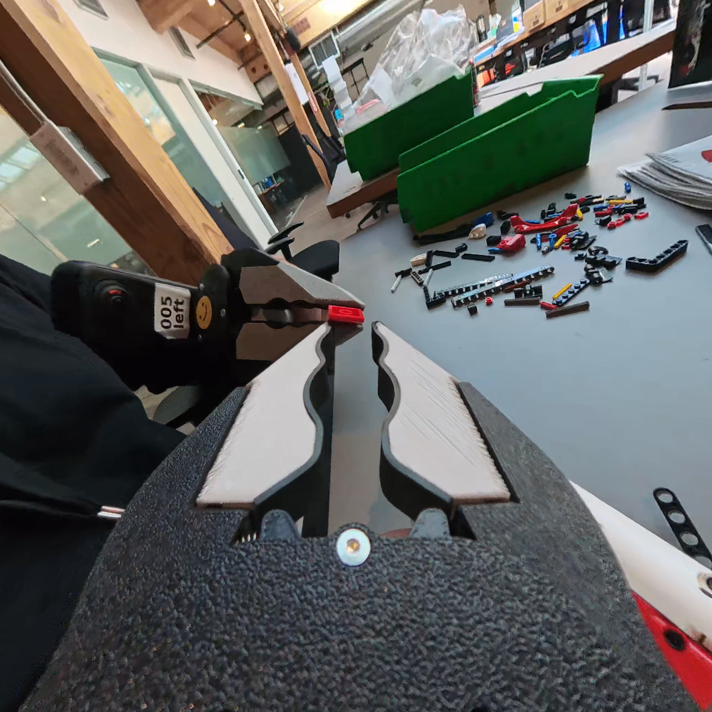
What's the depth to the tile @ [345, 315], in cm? Roughly 15 cm.
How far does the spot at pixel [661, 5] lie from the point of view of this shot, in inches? 86 in or so.
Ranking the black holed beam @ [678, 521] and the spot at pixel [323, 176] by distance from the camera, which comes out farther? The spot at pixel [323, 176] is further.
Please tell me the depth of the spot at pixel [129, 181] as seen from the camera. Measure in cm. About 72 cm.
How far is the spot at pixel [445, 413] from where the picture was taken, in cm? It's about 8 cm away.
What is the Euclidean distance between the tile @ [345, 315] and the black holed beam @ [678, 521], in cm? 18 cm
